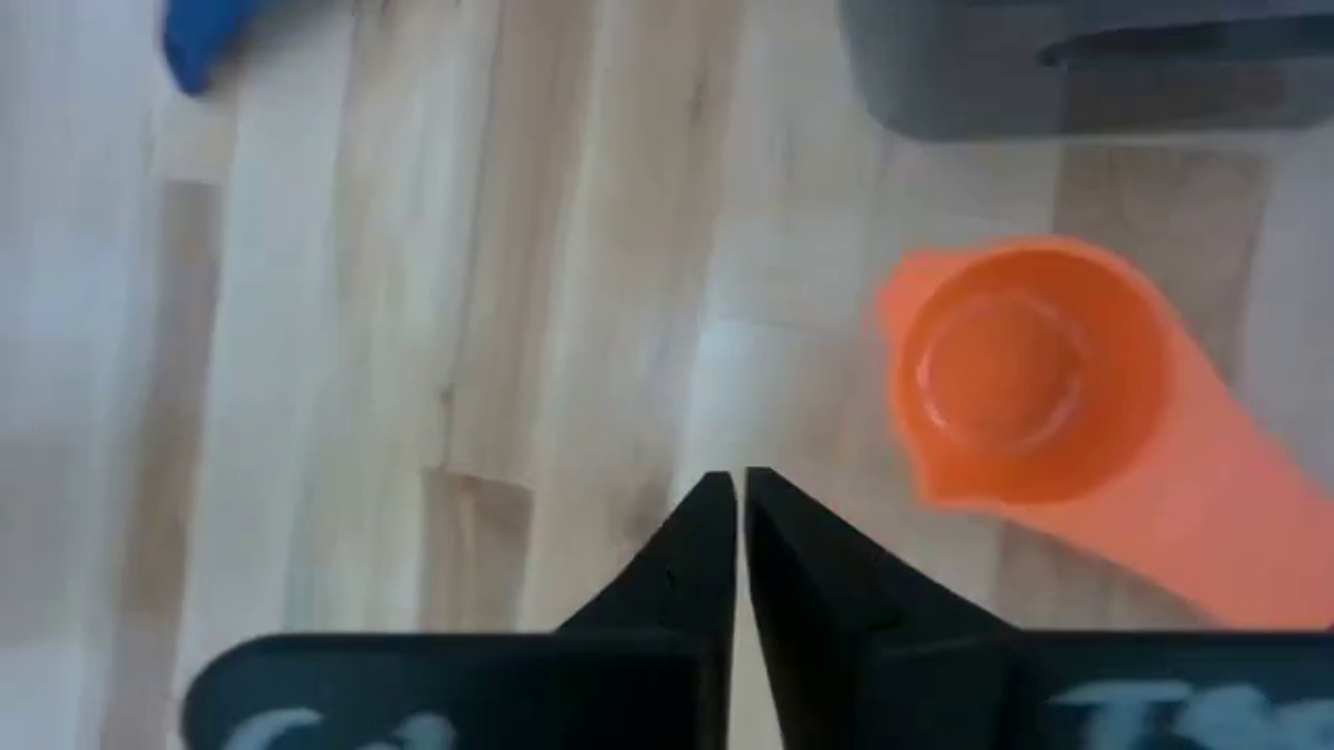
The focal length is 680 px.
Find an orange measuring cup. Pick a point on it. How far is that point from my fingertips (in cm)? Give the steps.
Where the fingertips would meet: pixel (735, 500), depth ≈ 11.0 cm
Orange measuring cup: pixel (1072, 423), depth ≈ 16.8 cm
Forward = object depth - fingertip depth = 16.8 - 11.0 = 5.8 cm
Right of the fingertips ≈ 9.0 cm
Down from the fingertips ≈ -0.9 cm
Total distance = sqrt(forward^2 + right^2 + down^2) = sqrt(5.8^2 + 9.0^2 + (-0.9)^2) = 10.7 cm
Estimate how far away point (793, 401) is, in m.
0.186
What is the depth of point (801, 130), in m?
0.185
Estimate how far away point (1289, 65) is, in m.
0.156
